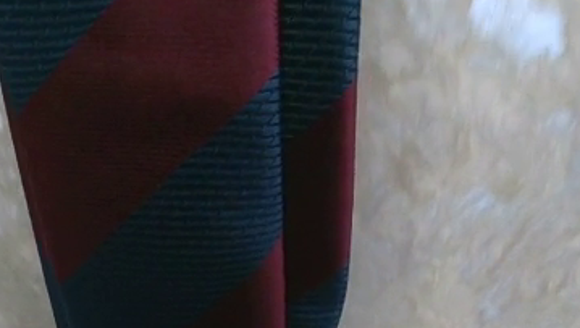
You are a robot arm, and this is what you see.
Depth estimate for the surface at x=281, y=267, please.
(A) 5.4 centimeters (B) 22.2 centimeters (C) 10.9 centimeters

C

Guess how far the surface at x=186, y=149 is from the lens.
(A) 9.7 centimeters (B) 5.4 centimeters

A

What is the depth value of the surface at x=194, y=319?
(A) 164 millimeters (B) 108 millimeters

B

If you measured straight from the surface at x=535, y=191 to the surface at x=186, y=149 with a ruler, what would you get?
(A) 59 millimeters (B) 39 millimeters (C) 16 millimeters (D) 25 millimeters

A

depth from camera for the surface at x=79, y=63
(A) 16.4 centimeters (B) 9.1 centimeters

B

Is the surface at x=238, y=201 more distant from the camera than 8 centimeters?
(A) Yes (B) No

A

